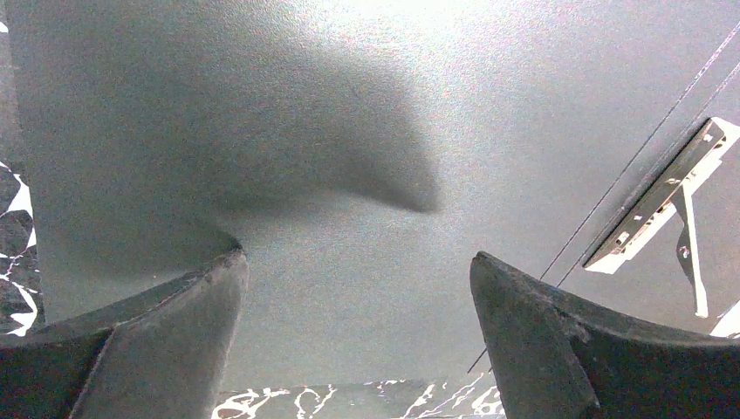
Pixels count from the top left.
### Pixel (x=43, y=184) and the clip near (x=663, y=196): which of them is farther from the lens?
The clip near (x=663, y=196) is the more distant one.

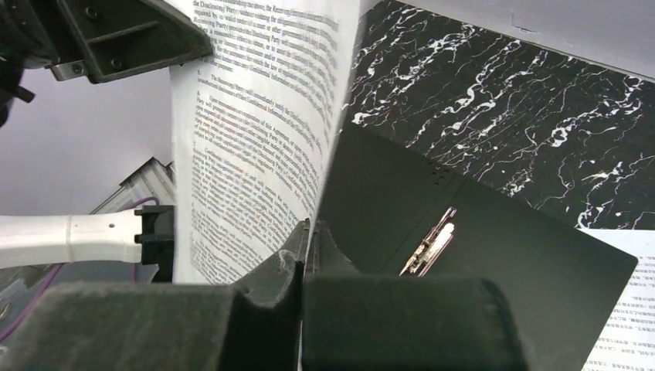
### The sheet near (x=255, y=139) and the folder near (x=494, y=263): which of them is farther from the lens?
The folder is the more distant one.

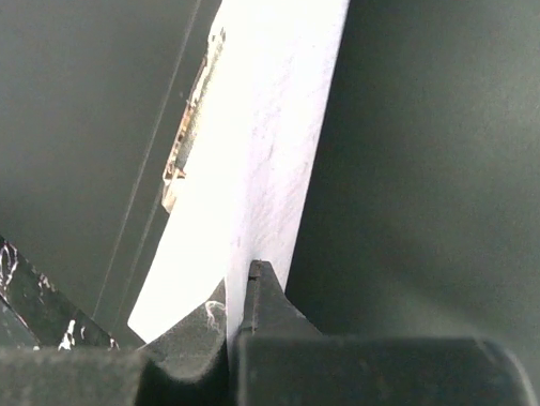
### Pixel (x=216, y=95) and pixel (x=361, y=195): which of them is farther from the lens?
Pixel (x=216, y=95) is the more distant one.

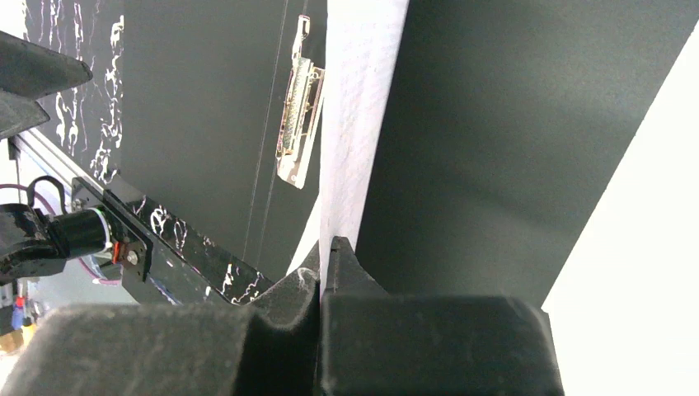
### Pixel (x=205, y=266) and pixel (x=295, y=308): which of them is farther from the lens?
Pixel (x=205, y=266) is the more distant one.

